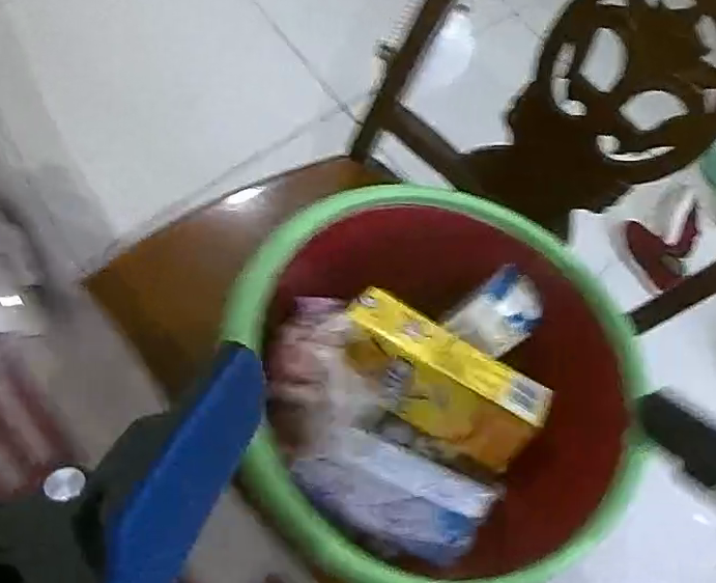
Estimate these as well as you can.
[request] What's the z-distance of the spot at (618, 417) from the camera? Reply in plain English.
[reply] Looks like 36.9 centimetres.
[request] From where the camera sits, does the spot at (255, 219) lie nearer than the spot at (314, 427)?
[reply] no
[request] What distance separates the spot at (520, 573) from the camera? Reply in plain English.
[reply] Somewhere near 30.4 centimetres.
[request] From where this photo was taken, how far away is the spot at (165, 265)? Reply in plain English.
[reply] Close to 56.7 centimetres.
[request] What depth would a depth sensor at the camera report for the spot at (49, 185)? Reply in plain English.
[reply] The camera is 99.1 centimetres from the spot at (49, 185).
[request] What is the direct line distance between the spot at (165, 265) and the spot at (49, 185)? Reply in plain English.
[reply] I'd say 57.0 centimetres.
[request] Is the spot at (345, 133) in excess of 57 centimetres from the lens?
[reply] yes
